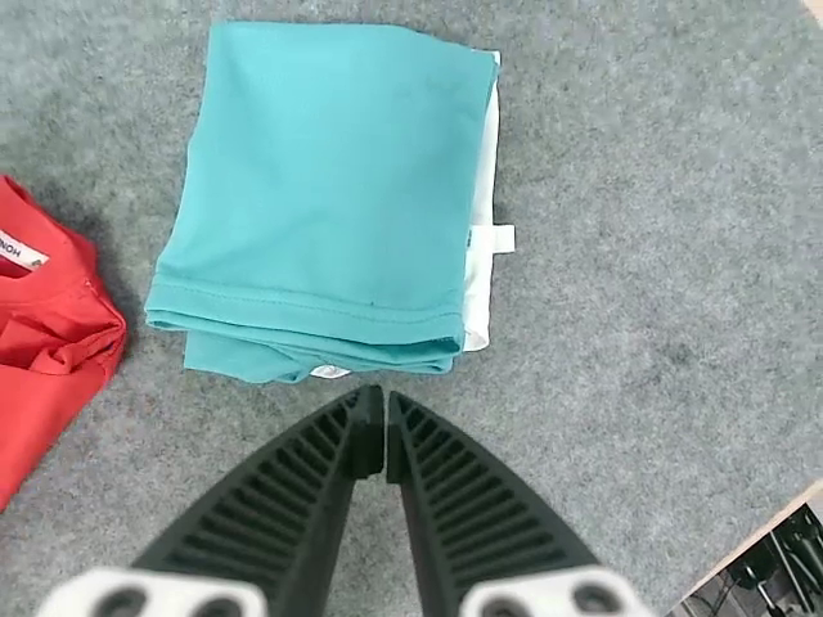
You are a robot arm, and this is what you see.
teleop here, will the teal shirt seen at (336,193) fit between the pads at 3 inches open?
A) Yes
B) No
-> B
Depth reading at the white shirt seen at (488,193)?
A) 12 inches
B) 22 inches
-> A
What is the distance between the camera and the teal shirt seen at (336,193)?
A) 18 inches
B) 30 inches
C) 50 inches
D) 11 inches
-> D
